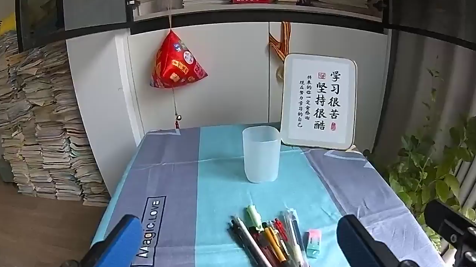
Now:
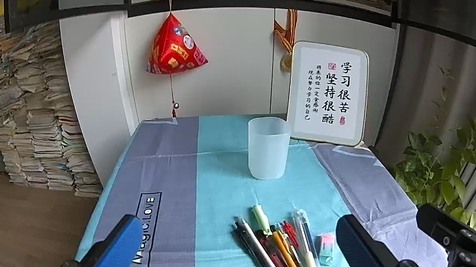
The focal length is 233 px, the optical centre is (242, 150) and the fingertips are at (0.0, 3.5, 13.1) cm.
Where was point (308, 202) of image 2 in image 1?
[299, 201]
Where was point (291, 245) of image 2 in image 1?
[281, 239]
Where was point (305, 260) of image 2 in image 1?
[293, 252]
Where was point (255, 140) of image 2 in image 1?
[249, 147]
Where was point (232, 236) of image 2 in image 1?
[228, 232]
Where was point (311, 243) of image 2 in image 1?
[299, 237]
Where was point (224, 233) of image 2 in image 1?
[221, 230]
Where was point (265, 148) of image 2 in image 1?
[259, 154]
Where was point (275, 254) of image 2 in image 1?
[266, 247]
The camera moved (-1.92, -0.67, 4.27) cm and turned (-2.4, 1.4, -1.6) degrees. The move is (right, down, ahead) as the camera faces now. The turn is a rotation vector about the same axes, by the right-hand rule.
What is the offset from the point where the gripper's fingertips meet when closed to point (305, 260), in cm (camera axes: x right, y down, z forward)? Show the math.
Match in image 1: (293, 252)
Lens distortion: too large to triangulate
Depth by eye ≈ 26.4 cm
Right of the camera ≈ 7.9 cm
Down from the camera ≈ 13.9 cm
Offset = (right, down, depth) − fingertips = (7.9, 13.9, 26.4) − (0.0, 3.5, 13.1) = (7.9, 10.4, 13.3) cm
Would the fingertips close on that exact spot? no
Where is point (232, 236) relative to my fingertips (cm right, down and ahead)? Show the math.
Match in image 1: (228, 232)
Lens distortion: small
Corrected for the turn = (228, 232) rotated by (2.4, -1.4, 1.6) degrees = (220, 221)
Shift in y = 221 − 236 = -15 px
Pixels from centre = 221 − 150 = 71 px
Depth = (focal length × move down − pixels from centre × move ahead) / shift = (233 × (-0.67) − 71 × 4.27) / (-15) = (-156.11 − 303.17) / (-15) = -459.28 / (-15) = 30.6 cm
Right of the camera ≈ -1.5 cm
Down from the camera ≈ 11.9 cm
Offset = (right, down, depth) − fingertips = (-1.5, 11.9, 30.6) − (0.0, 3.5, 13.1) = (-1.5, 8.4, 17.5) cm
Would the fingertips close on that exact spot? no
